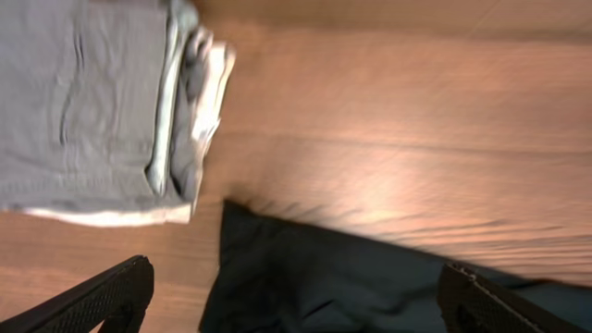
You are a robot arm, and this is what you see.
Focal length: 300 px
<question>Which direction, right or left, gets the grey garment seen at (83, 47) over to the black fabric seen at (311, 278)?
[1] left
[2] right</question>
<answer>[2] right</answer>
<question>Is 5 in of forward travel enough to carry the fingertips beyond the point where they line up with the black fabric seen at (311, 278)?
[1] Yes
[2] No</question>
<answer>[2] No</answer>
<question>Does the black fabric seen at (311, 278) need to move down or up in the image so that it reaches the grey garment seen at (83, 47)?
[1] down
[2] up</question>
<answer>[2] up</answer>
